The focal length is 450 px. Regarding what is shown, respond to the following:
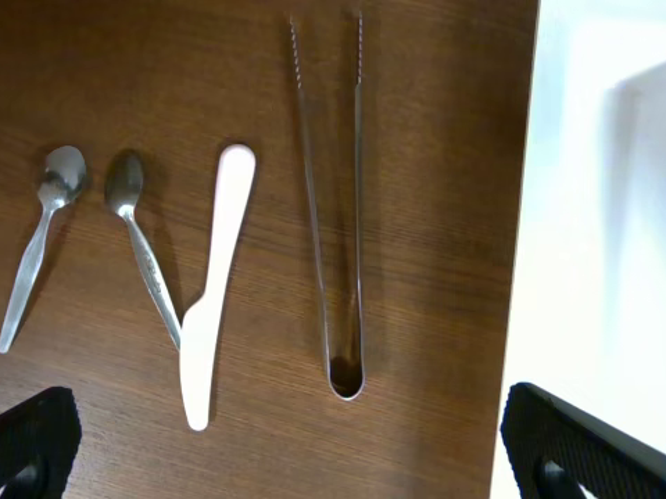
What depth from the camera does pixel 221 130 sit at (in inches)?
10.89

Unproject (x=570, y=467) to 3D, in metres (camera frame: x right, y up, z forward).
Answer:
(0.039, -0.036, 0.078)

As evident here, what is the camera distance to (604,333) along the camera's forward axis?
0.897ft

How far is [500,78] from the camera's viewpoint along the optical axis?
0.281m

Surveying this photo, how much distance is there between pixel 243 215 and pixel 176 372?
10.5 cm

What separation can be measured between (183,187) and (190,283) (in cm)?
6.0

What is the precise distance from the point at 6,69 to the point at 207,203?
0.163 m

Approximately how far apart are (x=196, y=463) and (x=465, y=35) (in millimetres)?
310

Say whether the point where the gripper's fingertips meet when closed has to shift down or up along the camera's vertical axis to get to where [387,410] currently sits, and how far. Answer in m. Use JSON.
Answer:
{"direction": "down", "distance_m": 0.063}

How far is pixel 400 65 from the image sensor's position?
11.02 inches

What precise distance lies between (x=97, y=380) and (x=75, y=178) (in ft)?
0.421

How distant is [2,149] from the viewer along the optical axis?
274mm

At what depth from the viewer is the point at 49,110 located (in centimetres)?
27.5

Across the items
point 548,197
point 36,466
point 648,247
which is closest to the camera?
point 36,466

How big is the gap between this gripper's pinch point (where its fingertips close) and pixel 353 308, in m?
0.180

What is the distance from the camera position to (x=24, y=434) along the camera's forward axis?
0.239 ft

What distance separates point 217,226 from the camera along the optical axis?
27.2 centimetres

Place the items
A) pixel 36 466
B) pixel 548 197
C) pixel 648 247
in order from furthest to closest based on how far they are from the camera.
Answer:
pixel 648 247, pixel 548 197, pixel 36 466

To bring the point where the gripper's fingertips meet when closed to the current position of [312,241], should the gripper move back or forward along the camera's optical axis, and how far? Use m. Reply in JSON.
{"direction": "forward", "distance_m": 0.180}

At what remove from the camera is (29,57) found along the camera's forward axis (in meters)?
0.276

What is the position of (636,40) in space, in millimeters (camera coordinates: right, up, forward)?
(152, 105, 240)

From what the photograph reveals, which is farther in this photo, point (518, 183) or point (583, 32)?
point (518, 183)

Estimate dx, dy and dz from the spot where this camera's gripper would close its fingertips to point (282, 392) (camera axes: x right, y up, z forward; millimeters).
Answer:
(-22, -53, 177)

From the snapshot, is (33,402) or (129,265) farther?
(129,265)

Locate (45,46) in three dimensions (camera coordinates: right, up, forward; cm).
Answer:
(-18.8, 13.3, 27.7)

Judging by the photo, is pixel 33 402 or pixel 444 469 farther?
pixel 444 469

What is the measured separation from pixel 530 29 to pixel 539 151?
10.2 cm
